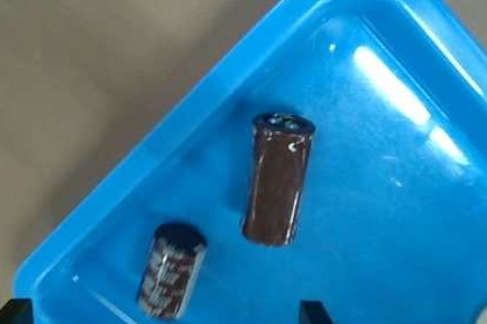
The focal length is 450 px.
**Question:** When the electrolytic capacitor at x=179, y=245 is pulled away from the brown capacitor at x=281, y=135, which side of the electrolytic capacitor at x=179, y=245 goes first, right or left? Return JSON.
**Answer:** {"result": "left"}

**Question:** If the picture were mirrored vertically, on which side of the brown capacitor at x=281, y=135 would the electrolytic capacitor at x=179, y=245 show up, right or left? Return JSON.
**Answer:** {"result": "left"}

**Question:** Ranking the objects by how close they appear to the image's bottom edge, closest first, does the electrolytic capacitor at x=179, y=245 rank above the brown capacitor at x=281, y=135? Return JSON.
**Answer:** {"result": "yes"}

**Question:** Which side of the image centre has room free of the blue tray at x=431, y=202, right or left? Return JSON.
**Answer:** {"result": "left"}

